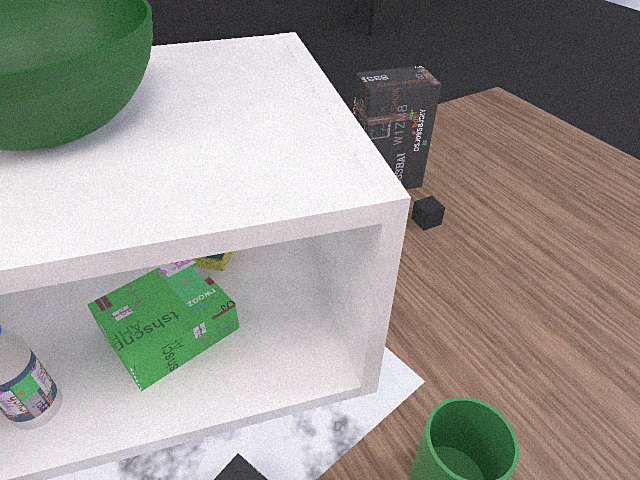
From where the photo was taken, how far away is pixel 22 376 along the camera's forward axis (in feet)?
1.262

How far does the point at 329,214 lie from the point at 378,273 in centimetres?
7.6

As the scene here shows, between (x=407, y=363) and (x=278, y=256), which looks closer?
(x=407, y=363)

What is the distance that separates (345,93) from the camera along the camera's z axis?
2.801 meters

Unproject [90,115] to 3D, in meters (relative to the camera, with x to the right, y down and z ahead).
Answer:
(-0.154, -0.083, 0.315)

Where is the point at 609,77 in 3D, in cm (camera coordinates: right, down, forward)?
(185.0, -103.8, 299.7)

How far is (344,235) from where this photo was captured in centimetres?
41.3

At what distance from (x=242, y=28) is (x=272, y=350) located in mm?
3181

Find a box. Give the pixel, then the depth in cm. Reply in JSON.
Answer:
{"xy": [399, 117], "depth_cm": 63.3}

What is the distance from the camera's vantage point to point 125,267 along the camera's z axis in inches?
10.94

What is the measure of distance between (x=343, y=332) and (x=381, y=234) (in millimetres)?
196

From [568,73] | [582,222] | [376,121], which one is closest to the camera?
[376,121]

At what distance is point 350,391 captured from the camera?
45.6 cm

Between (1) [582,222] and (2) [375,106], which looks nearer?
(2) [375,106]

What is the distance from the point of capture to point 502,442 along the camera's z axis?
0.368 m

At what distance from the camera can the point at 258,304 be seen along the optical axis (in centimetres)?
53.1

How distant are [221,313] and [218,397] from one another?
0.263ft

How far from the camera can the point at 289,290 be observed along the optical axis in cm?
54.7
